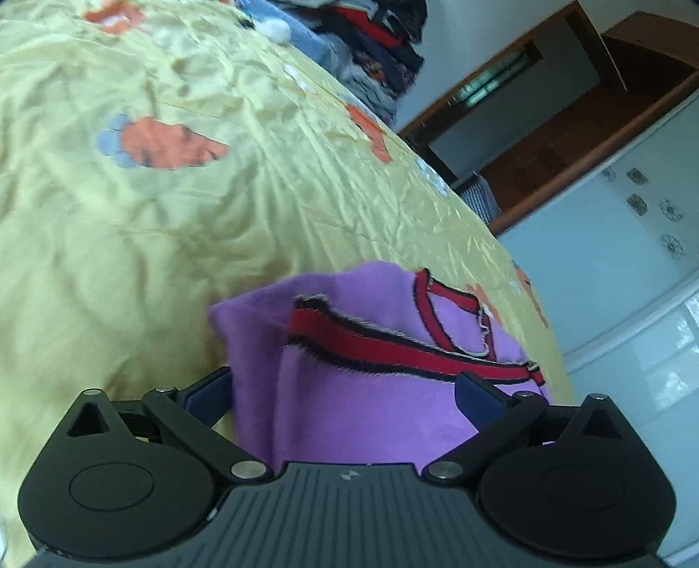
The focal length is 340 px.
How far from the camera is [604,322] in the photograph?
91.9 centimetres

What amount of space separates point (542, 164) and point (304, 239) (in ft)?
8.103

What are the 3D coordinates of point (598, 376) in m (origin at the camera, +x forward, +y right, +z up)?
(0.830, 0.797, -0.288)

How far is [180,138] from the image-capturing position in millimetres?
188

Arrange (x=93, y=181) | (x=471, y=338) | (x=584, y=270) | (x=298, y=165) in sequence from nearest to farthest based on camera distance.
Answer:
1. (x=93, y=181)
2. (x=298, y=165)
3. (x=471, y=338)
4. (x=584, y=270)

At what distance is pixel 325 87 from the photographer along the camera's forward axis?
47.8 cm

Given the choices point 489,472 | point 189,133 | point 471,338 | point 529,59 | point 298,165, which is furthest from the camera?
point 529,59

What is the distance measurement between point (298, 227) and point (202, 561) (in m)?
0.221

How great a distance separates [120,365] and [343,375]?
0.112 metres

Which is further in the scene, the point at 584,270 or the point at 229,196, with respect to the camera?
the point at 584,270

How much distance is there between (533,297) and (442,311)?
611 millimetres

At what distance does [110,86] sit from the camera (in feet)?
0.508

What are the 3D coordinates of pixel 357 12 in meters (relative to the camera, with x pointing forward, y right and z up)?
(1.292, 0.041, 1.374)

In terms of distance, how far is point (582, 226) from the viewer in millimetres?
1179

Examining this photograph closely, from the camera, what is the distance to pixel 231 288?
166 mm

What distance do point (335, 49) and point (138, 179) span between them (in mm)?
1784

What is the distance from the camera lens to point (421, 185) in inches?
21.23

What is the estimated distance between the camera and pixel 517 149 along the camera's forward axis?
2.399 meters

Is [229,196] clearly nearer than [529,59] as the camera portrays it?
Yes

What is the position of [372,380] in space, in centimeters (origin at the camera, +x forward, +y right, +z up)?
(18.8, 1.3, -5.6)

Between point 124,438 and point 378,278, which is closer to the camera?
point 124,438

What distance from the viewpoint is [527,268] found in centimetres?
133.7

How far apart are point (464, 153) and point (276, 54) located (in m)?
3.861
